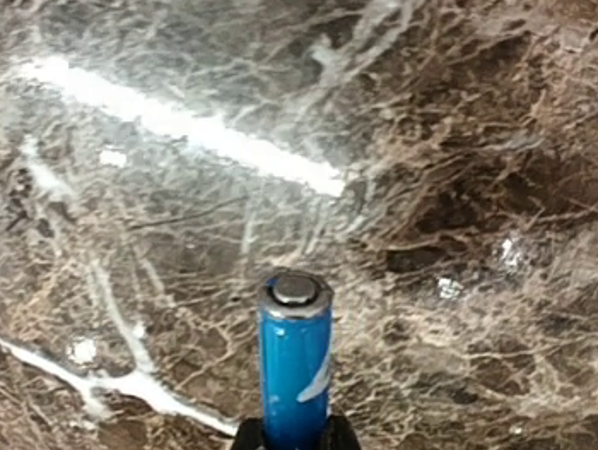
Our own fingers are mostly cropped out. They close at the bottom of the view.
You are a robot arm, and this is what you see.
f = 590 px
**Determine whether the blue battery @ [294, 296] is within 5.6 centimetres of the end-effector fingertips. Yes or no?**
yes

